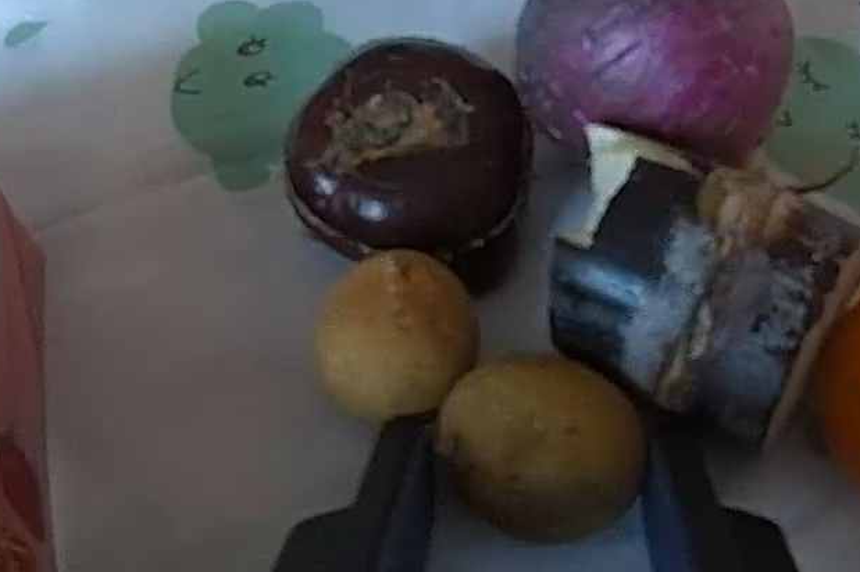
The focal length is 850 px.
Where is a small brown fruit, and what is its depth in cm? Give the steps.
Location: (392, 339)
Endpoints: (338, 403), (449, 271)
Span in pixels = √((449 − 338)² + (403 − 271)²) = 172 px
Physical span ≈ 2.6 cm
Distance from the camera = focal length × physical span / span in pixels = 850 × 2.6 / 172 = 12.8 cm
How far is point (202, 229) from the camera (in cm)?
15.7
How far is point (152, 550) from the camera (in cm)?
11.7
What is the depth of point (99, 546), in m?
0.117
